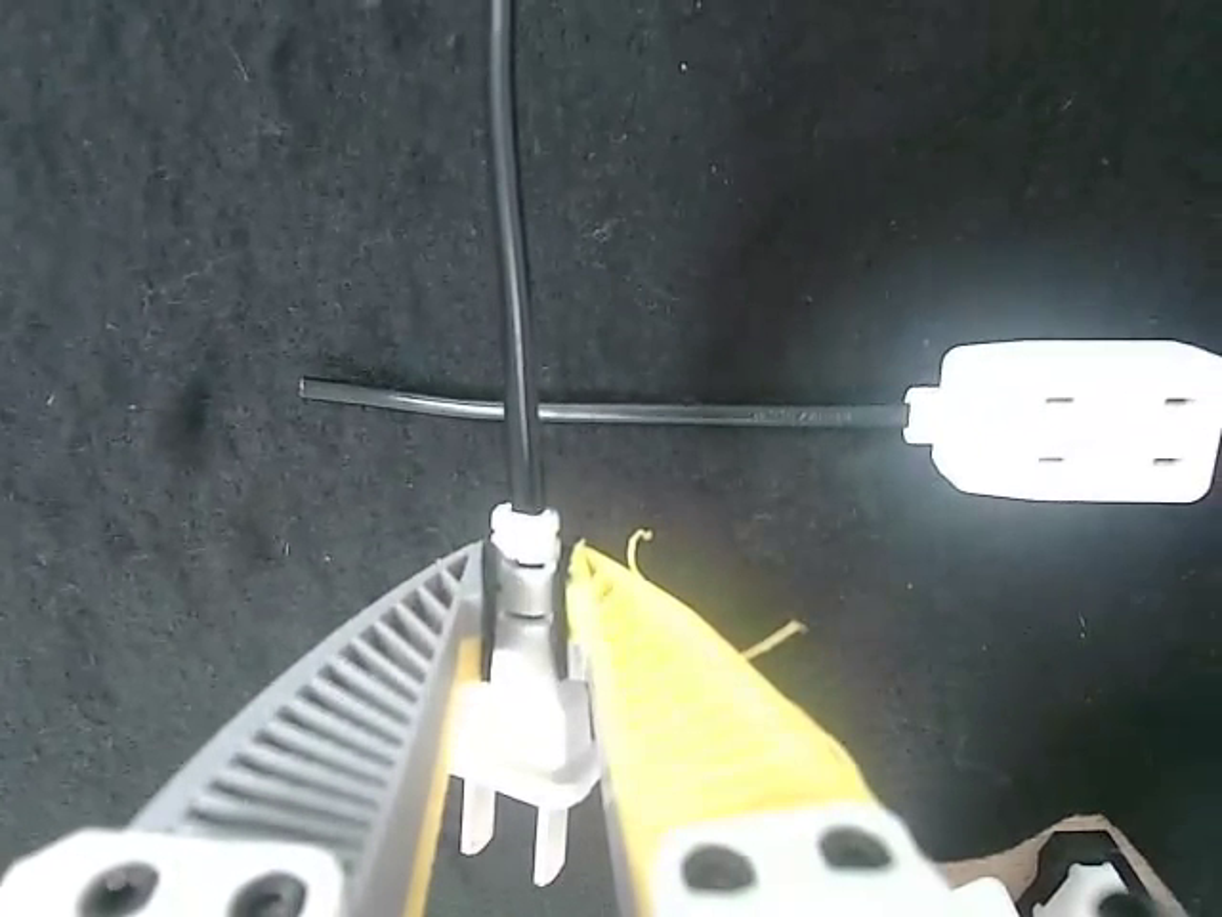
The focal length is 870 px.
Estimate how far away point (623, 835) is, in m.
0.083
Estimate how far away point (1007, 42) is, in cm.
16.8
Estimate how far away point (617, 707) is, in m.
0.101
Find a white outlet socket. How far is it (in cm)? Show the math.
Location: (1070, 423)
Edge pixels: (1062, 341), (1062, 501)
Size in pixels = 501 - 341 = 160 px
Physical size ~ 3.4 cm
Distance = focal length * physical size / size in pixels = 870 * 3.4 / 160 = 18.5 cm
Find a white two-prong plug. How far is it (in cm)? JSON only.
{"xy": [520, 730], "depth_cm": 12.9}
